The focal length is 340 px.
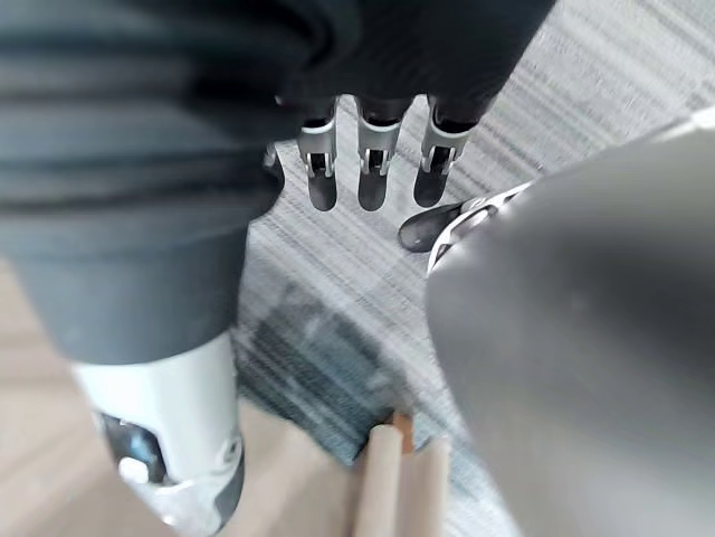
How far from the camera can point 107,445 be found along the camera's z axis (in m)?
0.095

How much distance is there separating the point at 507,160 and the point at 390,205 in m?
0.212

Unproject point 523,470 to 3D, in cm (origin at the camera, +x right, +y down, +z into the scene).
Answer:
(6.0, 6.4, 11.5)

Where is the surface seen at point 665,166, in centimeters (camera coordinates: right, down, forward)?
(9.4, -3.4, 9.8)

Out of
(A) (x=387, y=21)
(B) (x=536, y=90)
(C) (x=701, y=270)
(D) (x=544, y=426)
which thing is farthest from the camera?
(B) (x=536, y=90)

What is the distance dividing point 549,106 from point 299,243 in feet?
1.614

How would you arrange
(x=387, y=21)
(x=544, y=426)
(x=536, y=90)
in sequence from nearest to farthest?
(x=387, y=21)
(x=544, y=426)
(x=536, y=90)

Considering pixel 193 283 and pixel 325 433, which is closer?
pixel 193 283

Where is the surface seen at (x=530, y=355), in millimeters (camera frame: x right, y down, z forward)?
(63, 26, 118)

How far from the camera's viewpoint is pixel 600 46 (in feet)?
1.816

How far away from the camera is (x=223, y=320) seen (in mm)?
78

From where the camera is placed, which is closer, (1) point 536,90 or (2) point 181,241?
(2) point 181,241

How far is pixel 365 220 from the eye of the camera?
2.052 ft

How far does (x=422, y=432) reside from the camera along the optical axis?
631 mm

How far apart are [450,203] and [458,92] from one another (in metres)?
0.553

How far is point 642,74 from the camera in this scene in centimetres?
54.3

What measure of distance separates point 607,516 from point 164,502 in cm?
13.5

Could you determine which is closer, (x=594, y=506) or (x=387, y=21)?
(x=387, y=21)

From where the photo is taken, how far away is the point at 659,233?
0.315 feet

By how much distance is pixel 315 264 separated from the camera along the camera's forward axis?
0.644m

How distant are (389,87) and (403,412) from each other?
0.637 metres

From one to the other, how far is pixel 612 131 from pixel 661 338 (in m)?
0.635

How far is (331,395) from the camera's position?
65.1cm
